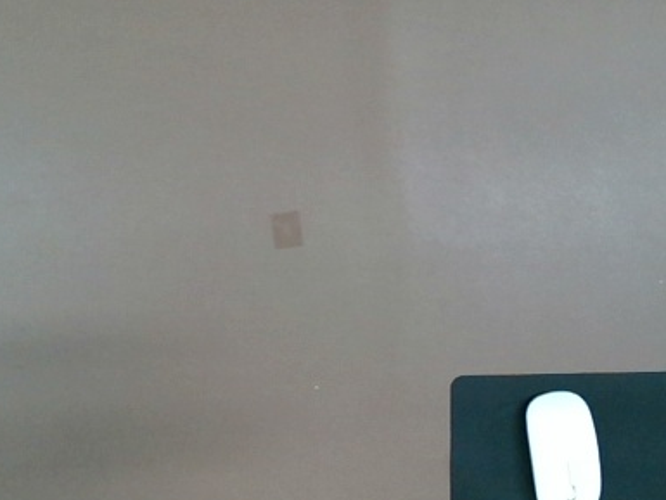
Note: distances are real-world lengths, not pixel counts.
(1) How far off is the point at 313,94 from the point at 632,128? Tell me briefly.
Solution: Best guess: 279 millimeters.
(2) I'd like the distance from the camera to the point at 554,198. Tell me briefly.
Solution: Roughly 584 millimeters.
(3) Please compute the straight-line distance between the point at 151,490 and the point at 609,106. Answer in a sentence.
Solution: It's about 518 millimeters.
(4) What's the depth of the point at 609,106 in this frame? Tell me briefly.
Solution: 585 millimeters from the camera.
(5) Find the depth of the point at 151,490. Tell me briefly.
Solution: Depth: 569 millimeters.
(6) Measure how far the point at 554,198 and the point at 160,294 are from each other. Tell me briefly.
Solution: roughly 350 millimeters
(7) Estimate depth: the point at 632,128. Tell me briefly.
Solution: Around 586 millimeters.
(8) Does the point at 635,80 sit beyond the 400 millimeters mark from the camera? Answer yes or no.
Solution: Yes.
